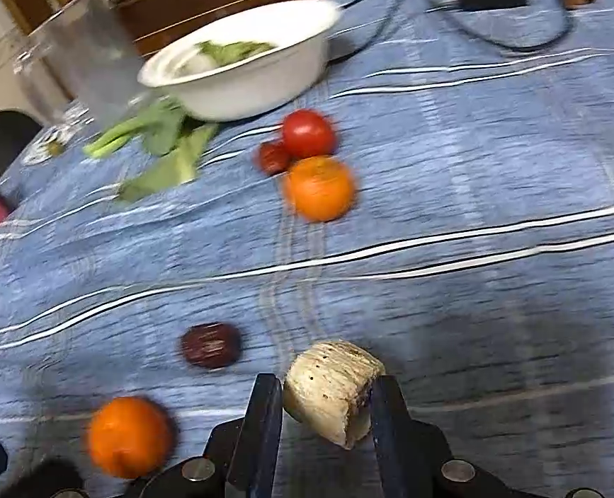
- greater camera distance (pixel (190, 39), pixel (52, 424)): pixel (190, 39)
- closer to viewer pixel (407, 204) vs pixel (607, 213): pixel (607, 213)
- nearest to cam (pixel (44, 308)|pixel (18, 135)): pixel (44, 308)
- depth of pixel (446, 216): 18.3 cm
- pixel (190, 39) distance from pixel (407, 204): 25.8 cm
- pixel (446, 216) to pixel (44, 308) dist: 25.2 cm
